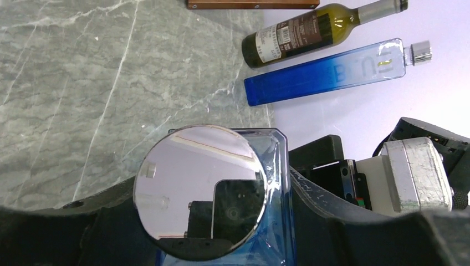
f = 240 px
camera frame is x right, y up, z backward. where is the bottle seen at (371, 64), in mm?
(219, 113, -380)
